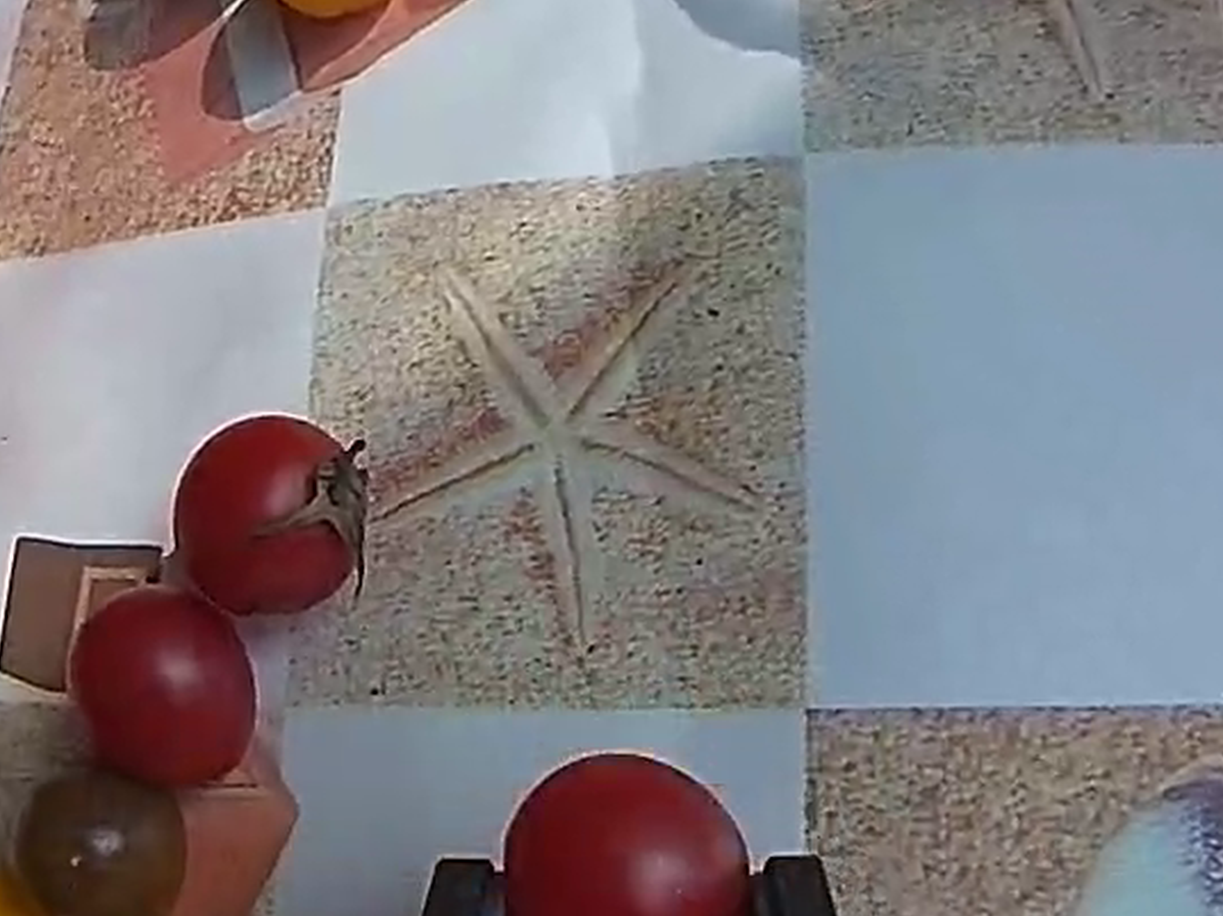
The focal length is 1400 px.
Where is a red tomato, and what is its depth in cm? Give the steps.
Location: (625, 876)
Edges: (502, 869), (750, 890)
Apparent span = √((750 − 502)² + (890 − 869)²) = 249 px
Physical span ≈ 2.2 cm
Distance = focal length × physical span / apparent span = 1400 × 2.2 / 249 = 12.4 cm
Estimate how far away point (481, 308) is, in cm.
17.1
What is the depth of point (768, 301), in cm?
16.1
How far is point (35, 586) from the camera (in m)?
0.18
